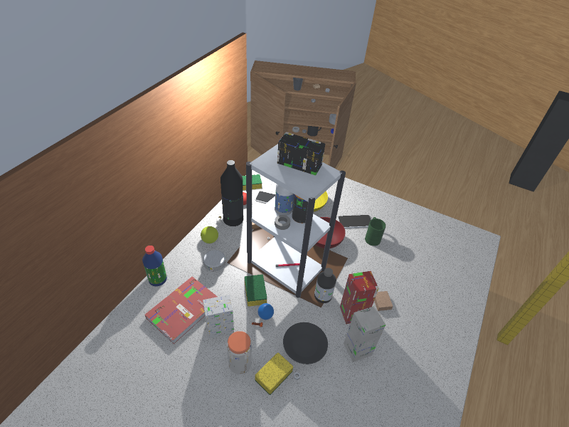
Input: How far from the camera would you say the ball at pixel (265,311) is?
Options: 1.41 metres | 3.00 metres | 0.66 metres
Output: 1.41 metres
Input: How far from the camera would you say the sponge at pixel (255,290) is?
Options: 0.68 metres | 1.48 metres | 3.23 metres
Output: 1.48 metres
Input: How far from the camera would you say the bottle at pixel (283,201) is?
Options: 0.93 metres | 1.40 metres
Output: 1.40 metres
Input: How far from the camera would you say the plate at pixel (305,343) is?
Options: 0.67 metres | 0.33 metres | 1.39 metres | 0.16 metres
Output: 1.39 metres
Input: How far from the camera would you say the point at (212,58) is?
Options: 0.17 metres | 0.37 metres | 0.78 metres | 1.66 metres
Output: 1.66 metres
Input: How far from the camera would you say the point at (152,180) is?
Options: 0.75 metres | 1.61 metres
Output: 1.61 metres
